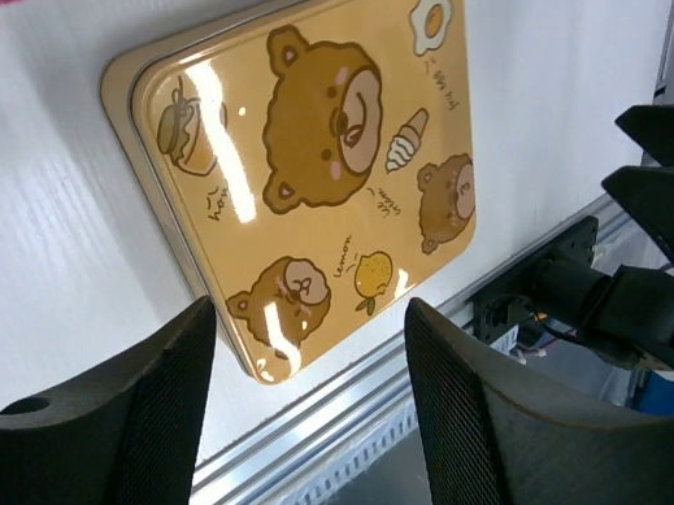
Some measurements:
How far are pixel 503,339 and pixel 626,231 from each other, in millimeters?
240 millimeters

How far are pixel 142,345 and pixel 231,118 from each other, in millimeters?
131 millimeters

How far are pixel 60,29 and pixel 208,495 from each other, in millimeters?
314 millimeters

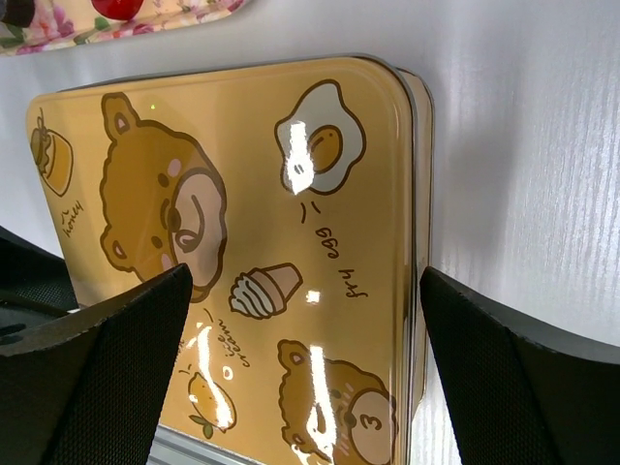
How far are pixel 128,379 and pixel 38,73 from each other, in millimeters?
247 millimeters

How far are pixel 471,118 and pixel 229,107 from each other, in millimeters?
96 millimeters

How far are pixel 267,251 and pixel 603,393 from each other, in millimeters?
106 millimeters

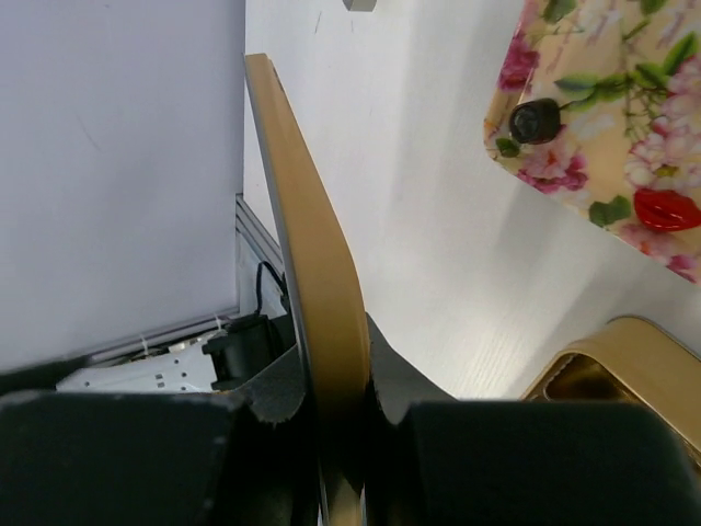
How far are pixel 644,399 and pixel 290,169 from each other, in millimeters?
195 millimeters

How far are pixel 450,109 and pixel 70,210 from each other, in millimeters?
598 millimeters

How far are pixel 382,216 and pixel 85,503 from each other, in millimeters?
406 millimeters

